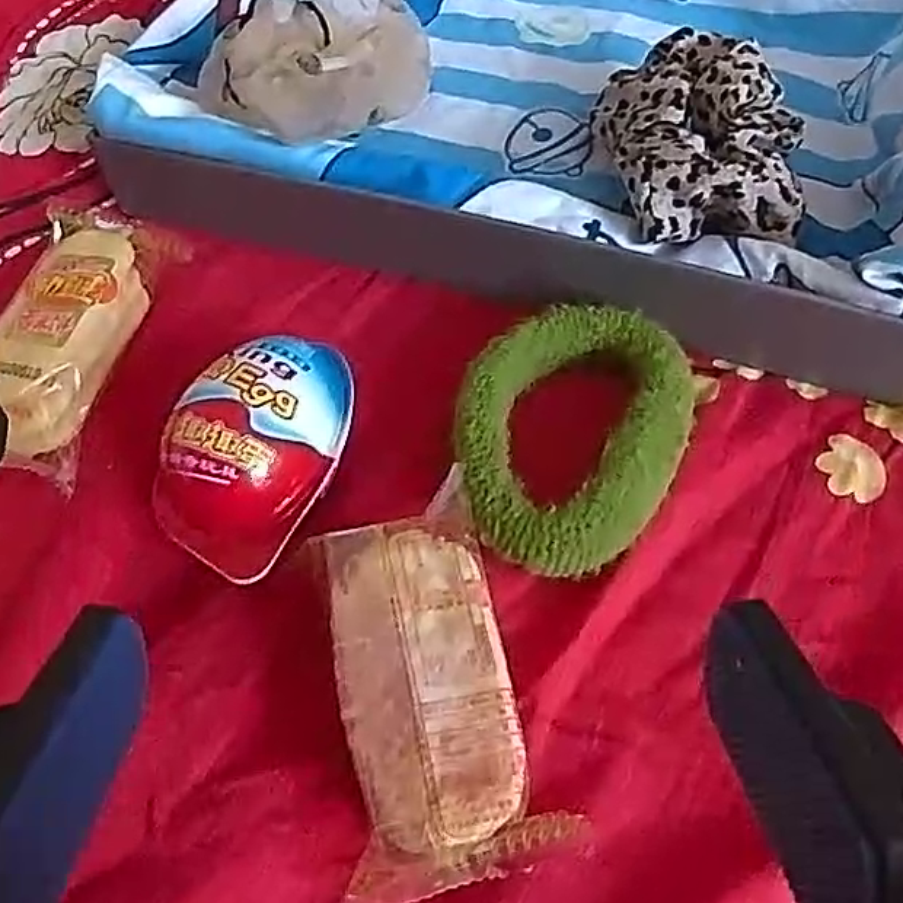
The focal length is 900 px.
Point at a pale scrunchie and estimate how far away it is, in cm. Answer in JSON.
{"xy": [318, 67], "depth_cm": 27.6}
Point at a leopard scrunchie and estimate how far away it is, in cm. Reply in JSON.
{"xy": [704, 147], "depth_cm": 26.2}
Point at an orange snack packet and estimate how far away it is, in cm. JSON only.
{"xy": [434, 701], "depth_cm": 18.9}
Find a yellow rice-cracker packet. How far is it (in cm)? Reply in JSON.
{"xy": [58, 340], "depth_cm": 26.2}
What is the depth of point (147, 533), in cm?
24.2
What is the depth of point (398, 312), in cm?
28.9
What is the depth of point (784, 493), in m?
0.24
